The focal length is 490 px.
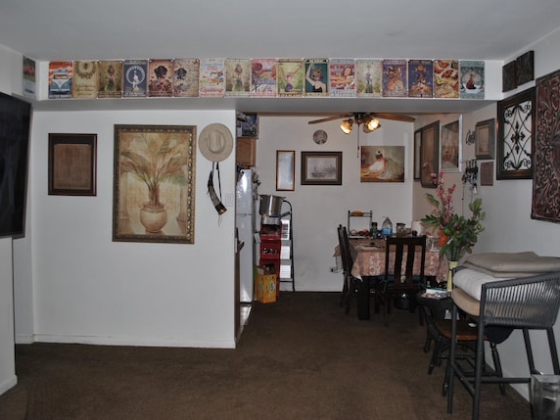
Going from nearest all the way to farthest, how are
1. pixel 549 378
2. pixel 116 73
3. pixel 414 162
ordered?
pixel 549 378, pixel 116 73, pixel 414 162

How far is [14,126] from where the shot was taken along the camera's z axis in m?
3.22

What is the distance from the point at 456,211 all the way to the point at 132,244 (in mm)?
2952

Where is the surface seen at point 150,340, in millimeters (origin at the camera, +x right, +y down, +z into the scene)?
(-1145, 1150, 4315)

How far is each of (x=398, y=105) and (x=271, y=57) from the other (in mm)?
1094

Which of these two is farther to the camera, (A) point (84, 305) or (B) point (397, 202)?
(B) point (397, 202)

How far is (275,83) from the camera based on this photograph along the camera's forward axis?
3.62 meters

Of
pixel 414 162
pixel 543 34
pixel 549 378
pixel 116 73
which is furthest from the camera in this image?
pixel 414 162

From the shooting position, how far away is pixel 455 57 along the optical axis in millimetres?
3535

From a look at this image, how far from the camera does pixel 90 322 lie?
4361 millimetres

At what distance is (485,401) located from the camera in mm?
3224

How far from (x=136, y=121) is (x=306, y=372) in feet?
8.34

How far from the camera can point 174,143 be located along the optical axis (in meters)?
4.24

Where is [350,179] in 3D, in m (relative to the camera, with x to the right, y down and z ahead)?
(0.98, -0.42, 6.71)

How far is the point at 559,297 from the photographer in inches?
102

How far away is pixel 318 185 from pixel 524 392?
3.97 meters

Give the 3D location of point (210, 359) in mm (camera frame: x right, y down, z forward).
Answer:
(-563, 1223, 3986)

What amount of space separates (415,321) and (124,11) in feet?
13.4

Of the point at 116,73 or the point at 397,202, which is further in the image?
the point at 397,202

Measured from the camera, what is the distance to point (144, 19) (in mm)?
2775

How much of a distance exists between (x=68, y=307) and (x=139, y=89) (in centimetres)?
208

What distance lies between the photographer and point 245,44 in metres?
3.26

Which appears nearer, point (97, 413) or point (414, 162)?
point (97, 413)
